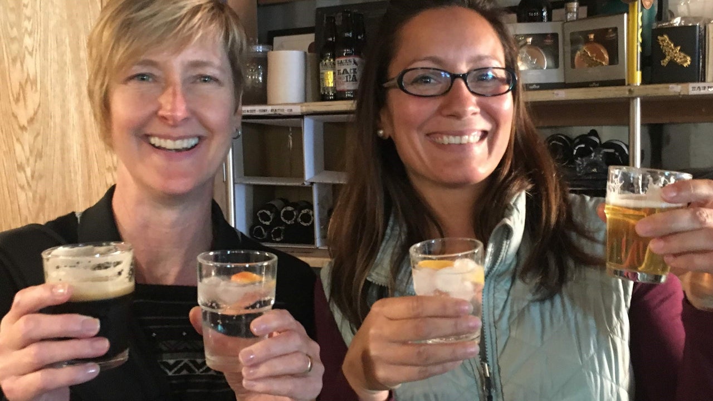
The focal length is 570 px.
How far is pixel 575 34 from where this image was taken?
102 inches

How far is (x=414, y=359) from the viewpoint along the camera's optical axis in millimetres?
1062

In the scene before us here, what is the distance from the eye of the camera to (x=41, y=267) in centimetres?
143

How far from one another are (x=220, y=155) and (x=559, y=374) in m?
0.98

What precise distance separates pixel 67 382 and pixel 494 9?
1.40 metres

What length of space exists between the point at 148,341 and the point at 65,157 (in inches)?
55.8

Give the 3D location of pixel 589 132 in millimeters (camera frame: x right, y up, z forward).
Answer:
(1208, 351, 2955)

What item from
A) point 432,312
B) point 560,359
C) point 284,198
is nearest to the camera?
point 432,312

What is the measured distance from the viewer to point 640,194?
3.68ft

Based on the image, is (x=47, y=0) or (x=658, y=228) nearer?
(x=658, y=228)

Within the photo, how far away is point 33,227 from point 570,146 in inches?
95.5

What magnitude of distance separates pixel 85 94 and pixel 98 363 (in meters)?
1.77

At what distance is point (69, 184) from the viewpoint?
250 centimetres

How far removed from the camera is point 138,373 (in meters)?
1.38

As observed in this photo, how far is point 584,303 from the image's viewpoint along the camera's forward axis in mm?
1336

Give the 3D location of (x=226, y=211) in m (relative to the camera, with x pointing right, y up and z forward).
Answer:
(-0.75, -0.07, 3.30)

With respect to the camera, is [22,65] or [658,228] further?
[22,65]

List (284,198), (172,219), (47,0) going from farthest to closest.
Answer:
1. (284,198)
2. (47,0)
3. (172,219)

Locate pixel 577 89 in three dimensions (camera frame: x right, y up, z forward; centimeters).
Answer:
(98, 49, 251)

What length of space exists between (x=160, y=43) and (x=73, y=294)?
0.67 meters

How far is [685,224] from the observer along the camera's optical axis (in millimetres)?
1042

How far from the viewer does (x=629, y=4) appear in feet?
8.07

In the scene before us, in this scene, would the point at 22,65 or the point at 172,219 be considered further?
the point at 22,65
